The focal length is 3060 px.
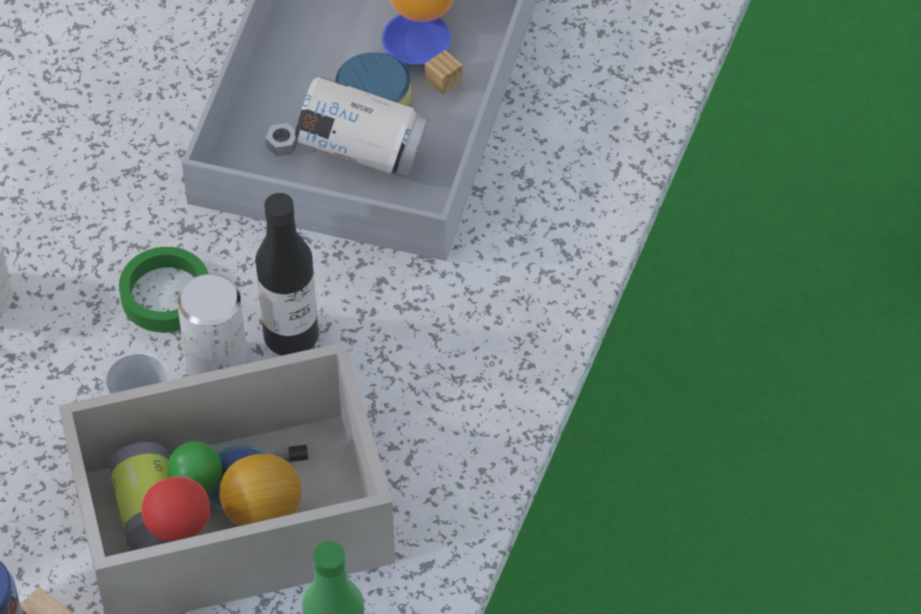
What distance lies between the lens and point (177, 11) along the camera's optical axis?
3570 millimetres

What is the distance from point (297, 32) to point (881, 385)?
3.251 ft

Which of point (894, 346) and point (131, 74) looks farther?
point (894, 346)

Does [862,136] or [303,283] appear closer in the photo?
[303,283]

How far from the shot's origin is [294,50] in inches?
138.99

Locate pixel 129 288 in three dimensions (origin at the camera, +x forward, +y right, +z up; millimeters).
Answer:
(3322, -359, 20)

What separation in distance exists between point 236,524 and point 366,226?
0.410 metres

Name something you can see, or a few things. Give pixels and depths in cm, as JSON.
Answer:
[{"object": "jar", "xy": [361, 127], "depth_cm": 336.4}, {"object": "bowl", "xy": [415, 39], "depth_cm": 353.3}]

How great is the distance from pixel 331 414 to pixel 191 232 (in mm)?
296

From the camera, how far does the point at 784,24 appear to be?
440.8 cm

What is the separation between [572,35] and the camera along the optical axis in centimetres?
354.4

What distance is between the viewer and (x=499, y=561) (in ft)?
10.296

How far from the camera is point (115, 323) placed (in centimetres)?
331.3

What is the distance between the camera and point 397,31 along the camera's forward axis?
3.536 metres

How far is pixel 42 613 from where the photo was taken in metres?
3.069

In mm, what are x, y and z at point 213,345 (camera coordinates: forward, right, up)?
(3197, -258, -41)

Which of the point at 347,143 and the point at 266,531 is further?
the point at 347,143

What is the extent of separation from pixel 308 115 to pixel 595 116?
33.9 centimetres
